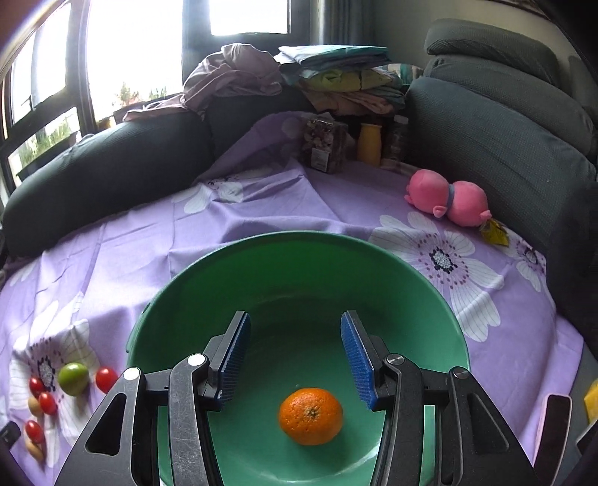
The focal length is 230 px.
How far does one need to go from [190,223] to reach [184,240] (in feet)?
0.15

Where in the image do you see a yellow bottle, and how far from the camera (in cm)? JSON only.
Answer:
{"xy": [369, 144], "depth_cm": 54.7}

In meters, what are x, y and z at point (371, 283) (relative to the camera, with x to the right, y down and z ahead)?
(0.059, 0.021, 0.179)

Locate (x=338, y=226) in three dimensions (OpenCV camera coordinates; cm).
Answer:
(5.1, -3.9, 29.3)

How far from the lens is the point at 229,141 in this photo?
0.48 m

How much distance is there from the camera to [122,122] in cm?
42.5

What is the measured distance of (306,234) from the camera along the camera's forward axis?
18.1 centimetres

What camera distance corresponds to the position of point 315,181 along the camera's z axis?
454mm

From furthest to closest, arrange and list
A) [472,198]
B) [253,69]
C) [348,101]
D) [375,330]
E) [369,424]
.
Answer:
1. [348,101]
2. [253,69]
3. [472,198]
4. [375,330]
5. [369,424]

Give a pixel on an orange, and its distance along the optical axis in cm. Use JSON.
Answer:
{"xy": [311, 416], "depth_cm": 10.5}

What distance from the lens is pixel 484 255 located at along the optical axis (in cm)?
30.8

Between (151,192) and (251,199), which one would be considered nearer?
(251,199)

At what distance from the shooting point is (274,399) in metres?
0.15

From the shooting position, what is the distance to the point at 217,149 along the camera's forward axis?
49.1 cm

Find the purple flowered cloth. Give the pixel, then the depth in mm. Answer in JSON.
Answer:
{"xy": [284, 209], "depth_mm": 362}

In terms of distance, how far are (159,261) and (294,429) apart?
0.26 metres

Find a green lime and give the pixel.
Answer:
(74, 378)

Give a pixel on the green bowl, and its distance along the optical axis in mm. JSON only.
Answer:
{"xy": [422, 295], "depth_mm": 150}

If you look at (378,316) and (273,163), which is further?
(273,163)

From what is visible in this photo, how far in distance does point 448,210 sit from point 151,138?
654mm

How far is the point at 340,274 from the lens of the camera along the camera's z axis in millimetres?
187

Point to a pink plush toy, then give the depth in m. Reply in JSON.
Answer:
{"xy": [449, 198], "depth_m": 0.353}
